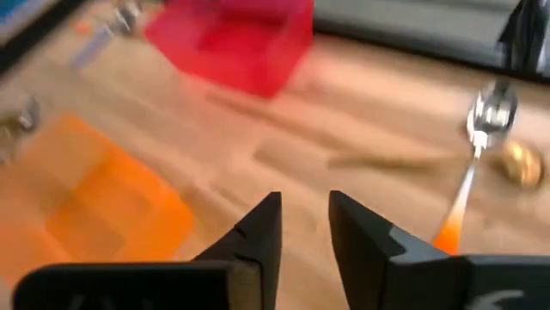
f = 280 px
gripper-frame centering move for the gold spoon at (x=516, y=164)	right by 18.6 cm, down by 3.2 cm
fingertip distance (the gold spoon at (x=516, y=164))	22.3 cm
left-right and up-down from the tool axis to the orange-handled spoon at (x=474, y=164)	right by 15.7 cm, down by 3.5 cm
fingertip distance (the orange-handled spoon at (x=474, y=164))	20.5 cm
